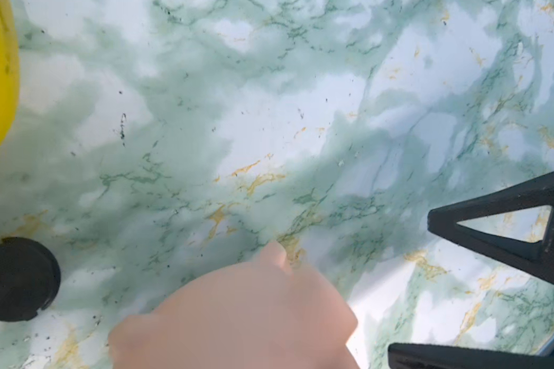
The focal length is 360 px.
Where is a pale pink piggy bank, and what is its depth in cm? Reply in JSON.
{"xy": [204, 360], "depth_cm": 11.0}
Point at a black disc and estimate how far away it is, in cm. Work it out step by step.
Pixel: (14, 274)
Edges: (13, 237), (13, 321)
Apparent size = 321 - 237 = 84 px
Actual size ≈ 3.5 cm
Depth = focal length · actual size / apparent size = 360 · 3.5 / 84 = 15.0 cm
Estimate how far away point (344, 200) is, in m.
0.228
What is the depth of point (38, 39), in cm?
16.3
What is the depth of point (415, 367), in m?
0.146
